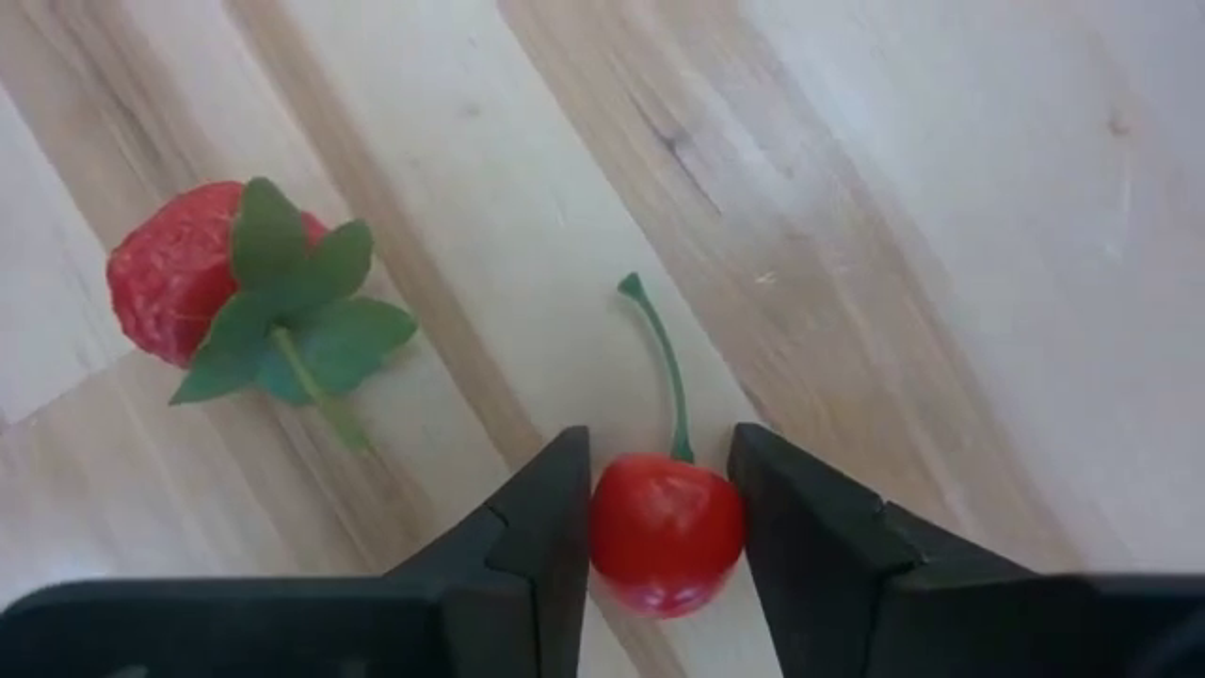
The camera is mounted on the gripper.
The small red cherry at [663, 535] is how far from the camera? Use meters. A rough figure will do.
Approximately 0.09 m.
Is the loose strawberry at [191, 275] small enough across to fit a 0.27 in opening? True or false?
False.
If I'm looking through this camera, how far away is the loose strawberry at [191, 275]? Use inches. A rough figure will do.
Approximately 3 in.
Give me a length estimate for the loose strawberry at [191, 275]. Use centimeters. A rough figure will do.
Approximately 3 cm.
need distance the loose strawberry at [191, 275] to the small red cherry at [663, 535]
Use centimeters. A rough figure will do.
Approximately 8 cm.
